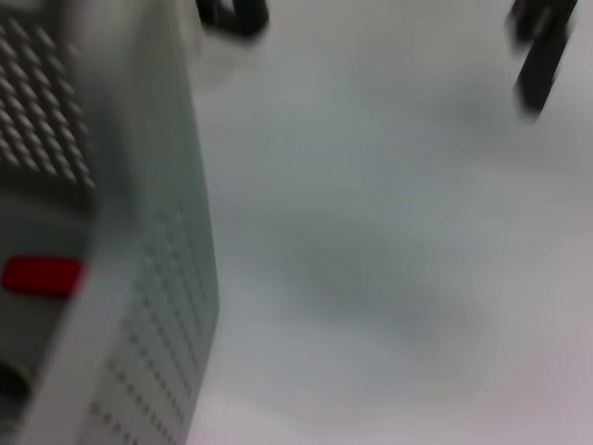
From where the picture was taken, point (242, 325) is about 27 cm away.
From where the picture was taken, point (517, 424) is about 25 cm away.
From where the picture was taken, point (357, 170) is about 30 cm away.
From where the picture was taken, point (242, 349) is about 26 cm away.
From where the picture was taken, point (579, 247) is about 28 cm away.
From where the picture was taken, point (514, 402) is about 25 cm away.
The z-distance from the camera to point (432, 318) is 27 cm.
